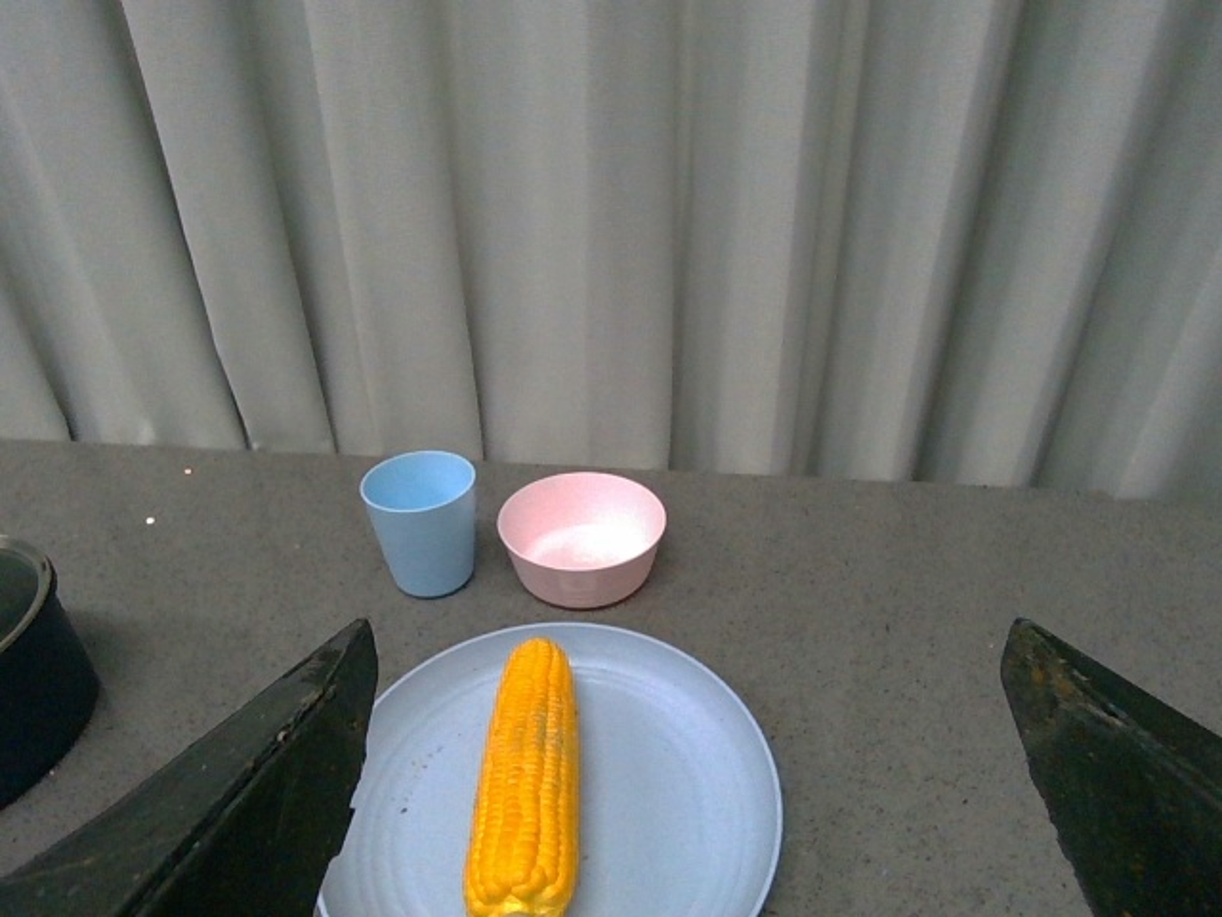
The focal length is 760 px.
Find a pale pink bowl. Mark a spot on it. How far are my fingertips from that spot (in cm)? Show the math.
Where the fingertips would meet: pixel (671, 638), depth: about 10.0 cm
Pale pink bowl: pixel (583, 530), depth: about 59.0 cm
Ahead = object depth - fingertip depth = 59.0 - 10.0 = 49.0 cm
Right of the fingertips: about -3.0 cm
Down from the fingertips: about 2.6 cm
Straight-line distance = sqrt(ahead^2 + right^2 + down^2) = sqrt(49.0^2 + (-3.0)^2 + 2.6^2) = 49.2 cm
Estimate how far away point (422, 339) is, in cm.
63.5
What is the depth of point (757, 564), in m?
0.568
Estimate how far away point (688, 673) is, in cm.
43.9
